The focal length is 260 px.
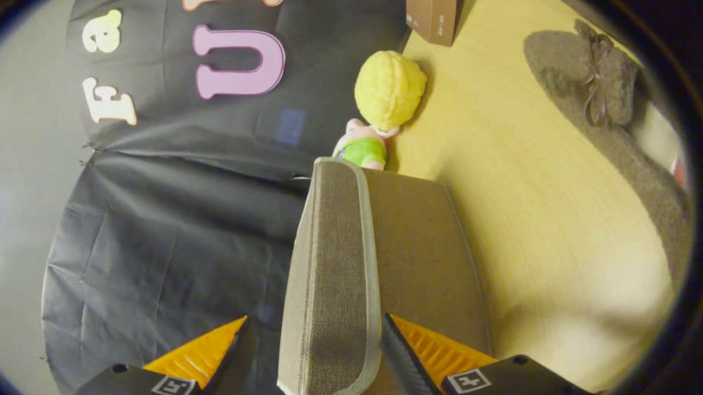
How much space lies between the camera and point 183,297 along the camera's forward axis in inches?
26.83

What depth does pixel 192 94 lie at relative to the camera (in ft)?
2.364

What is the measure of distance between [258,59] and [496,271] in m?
0.823

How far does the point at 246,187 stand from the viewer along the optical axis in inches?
35.92

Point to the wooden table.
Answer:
(542, 187)

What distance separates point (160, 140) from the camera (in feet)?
2.802

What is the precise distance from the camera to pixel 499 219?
24.7 cm

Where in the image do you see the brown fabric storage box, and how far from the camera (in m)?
(425, 258), 0.230 m

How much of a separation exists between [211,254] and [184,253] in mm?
106

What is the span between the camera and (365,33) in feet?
1.914

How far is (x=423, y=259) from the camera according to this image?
229mm

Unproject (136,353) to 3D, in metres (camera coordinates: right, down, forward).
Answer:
(-0.753, 0.628, 0.503)

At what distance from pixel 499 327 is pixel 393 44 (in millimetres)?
763

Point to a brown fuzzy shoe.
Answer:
[597,77]

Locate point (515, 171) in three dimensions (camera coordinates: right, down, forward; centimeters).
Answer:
(17.2, -3.5, 23.1)

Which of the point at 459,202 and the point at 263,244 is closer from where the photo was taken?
the point at 459,202

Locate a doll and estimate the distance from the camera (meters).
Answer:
(389, 93), 0.400 meters

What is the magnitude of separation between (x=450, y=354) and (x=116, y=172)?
1349 mm

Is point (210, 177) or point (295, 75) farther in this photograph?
point (210, 177)

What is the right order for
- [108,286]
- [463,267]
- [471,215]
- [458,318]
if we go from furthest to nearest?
[108,286] > [471,215] > [463,267] > [458,318]

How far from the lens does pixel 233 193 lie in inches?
35.27
